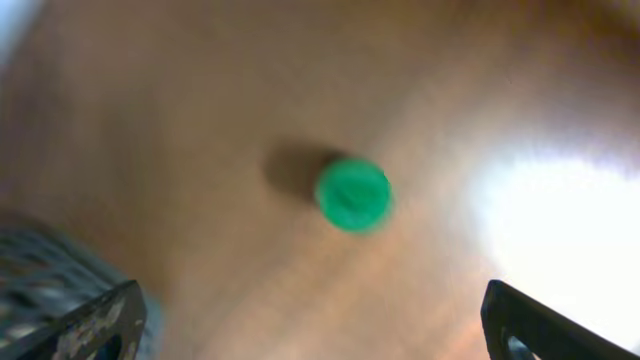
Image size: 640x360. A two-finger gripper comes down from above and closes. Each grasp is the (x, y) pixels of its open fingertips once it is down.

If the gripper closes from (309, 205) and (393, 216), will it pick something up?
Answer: Yes

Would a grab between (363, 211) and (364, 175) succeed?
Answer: No

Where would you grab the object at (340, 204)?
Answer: [[313, 205], [396, 180]]

